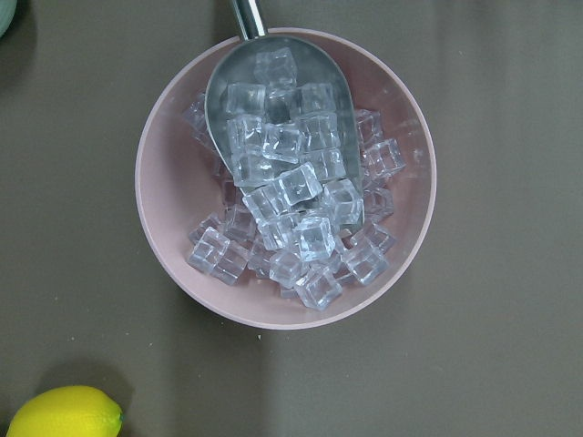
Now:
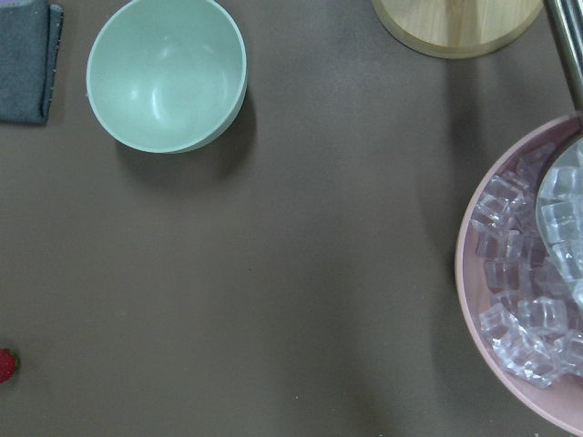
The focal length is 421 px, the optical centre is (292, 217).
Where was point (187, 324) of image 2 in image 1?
out of view
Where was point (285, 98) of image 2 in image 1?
[65, 18]
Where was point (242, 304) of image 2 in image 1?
[13, 212]
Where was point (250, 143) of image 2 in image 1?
[28, 59]
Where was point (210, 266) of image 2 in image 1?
out of view
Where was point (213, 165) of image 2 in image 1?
out of view
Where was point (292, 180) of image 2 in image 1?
[66, 97]
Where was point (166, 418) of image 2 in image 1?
out of view
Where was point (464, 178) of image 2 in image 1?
hidden
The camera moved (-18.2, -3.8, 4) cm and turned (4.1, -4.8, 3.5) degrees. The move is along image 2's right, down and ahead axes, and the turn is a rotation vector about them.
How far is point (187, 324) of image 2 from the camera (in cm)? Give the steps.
Same point in image 1: out of view, so can't triangulate
Depth ≈ 37.6 cm
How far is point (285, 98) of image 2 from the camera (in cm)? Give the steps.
Same point in image 1: (65, 18)
Lens distortion: small
Corrected for the turn = (65, 18) rotated by (-4.1, 4.8, -3.5) degrees = (104, 73)
Disparity in x = 104 - 285 = -181 px
Pixels from centre = 104 - 292 = -188 px
Depth = (focal length * move right - pixels from centre * move ahead) / disparity = (421 * (-18.2) - (-188) * 4) / (-181) = (-7662.2 - (-752)) / (-181) = -6910.2 / (-181) = 38.2 cm
